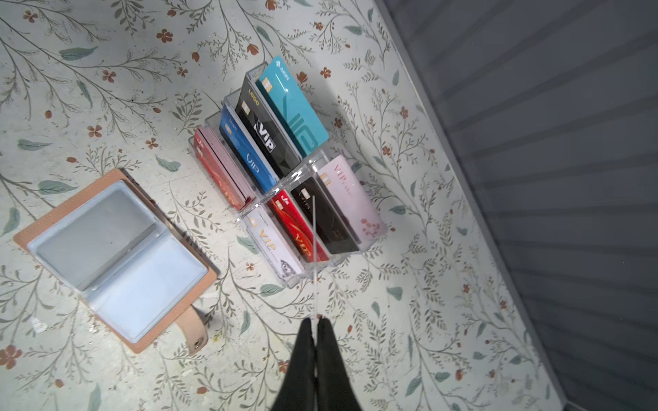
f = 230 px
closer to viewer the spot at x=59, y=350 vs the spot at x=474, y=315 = spot at x=59, y=350
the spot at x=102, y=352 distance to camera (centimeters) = 23.8
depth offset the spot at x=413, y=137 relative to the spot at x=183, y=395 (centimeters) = 13.6
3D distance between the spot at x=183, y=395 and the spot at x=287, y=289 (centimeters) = 15.0
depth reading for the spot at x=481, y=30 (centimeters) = 32.8
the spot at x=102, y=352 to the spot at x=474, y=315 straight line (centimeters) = 51.7
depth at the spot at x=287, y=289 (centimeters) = 30.2
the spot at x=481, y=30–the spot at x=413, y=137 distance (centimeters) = 15.8
